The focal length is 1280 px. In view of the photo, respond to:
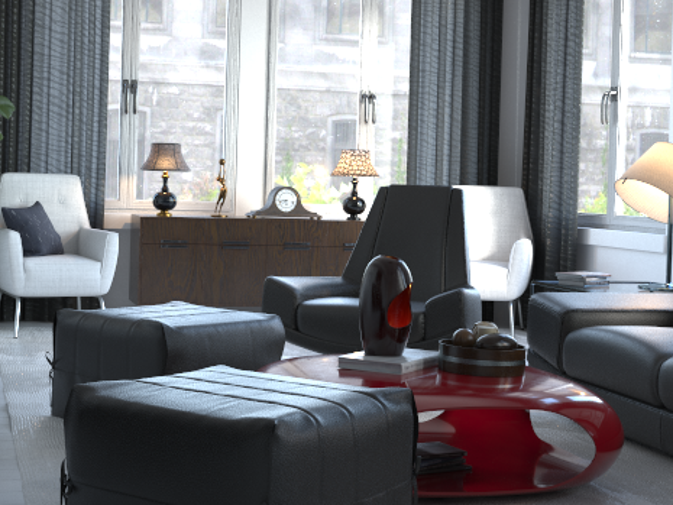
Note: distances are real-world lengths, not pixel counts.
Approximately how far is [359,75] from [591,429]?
4.55 m

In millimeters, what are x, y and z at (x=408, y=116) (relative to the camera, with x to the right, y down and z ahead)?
(424, -802, 7567)

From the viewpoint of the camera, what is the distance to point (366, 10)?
7.58m

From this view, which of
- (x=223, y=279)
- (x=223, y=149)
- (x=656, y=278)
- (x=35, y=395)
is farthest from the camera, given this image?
(x=223, y=149)

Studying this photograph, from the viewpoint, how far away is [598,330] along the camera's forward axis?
4321 mm

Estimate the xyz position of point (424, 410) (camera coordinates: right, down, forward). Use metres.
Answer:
(0.22, 0.39, 3.22)

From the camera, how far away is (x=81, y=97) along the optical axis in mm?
7034

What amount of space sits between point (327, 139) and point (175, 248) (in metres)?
1.27

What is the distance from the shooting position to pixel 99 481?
2610 millimetres

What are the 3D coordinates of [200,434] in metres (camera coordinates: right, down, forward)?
(-0.26, 0.35, 2.48)

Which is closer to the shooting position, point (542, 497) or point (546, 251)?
point (542, 497)

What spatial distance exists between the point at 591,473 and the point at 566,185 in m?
3.95

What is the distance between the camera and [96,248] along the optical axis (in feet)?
21.6

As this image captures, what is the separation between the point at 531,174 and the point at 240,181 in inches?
66.7

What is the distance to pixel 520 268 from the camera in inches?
274

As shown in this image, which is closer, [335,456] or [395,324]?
[335,456]

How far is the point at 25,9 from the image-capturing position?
6.90 meters

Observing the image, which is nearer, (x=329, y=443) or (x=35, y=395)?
(x=329, y=443)

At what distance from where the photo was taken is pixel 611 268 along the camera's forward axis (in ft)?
22.6

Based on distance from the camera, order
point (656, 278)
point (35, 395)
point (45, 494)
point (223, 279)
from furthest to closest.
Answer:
point (223, 279), point (656, 278), point (35, 395), point (45, 494)

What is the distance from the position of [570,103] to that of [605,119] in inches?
11.2

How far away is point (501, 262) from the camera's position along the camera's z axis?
23.9 feet

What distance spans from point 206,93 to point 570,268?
2278 millimetres
